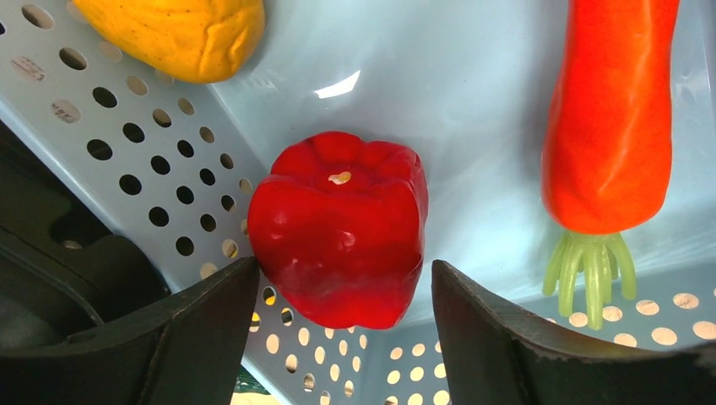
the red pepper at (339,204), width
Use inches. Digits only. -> 2.6
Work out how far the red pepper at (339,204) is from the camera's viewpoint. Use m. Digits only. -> 0.129
